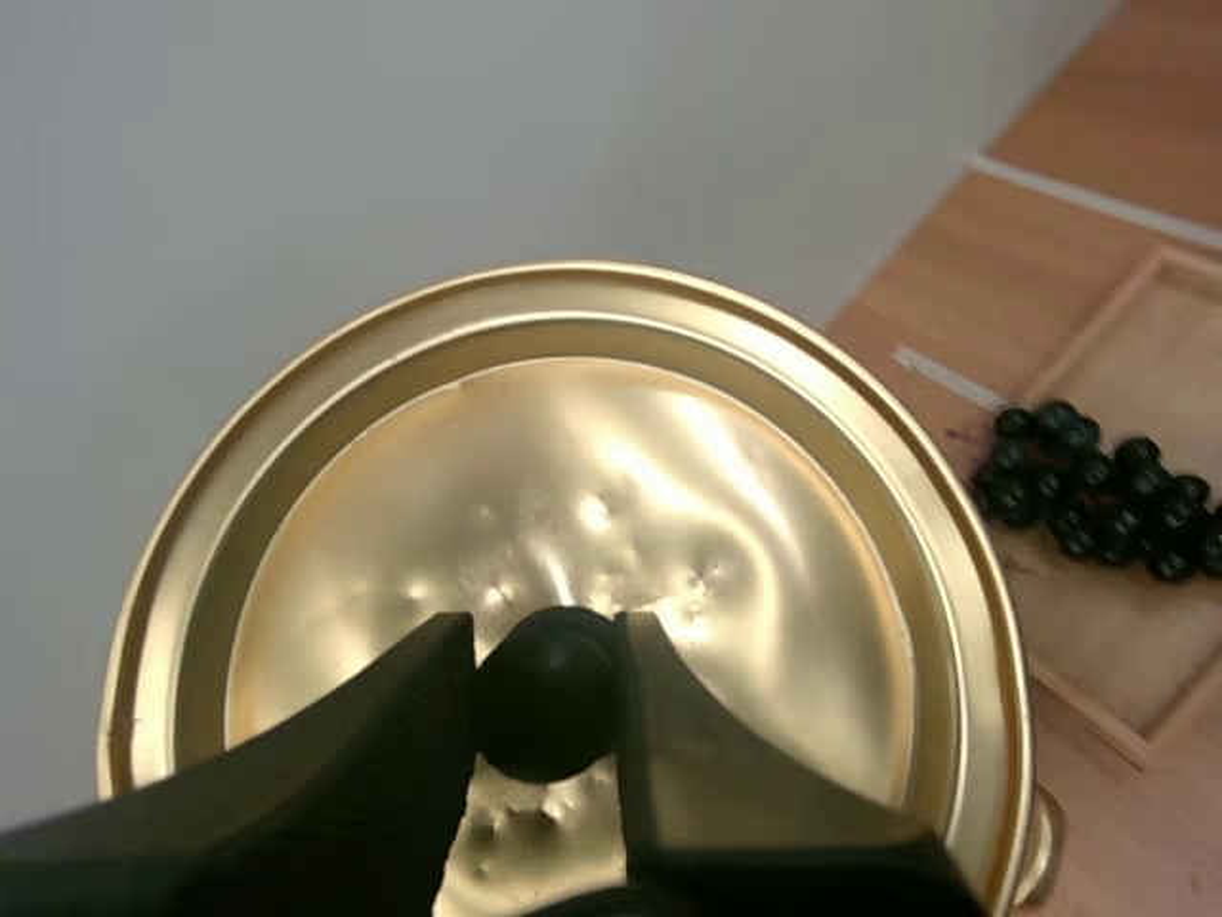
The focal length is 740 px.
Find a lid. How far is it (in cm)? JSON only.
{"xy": [604, 438], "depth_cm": 15.2}
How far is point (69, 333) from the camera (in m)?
0.236
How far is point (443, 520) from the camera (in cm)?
15.2
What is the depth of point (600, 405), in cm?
15.3
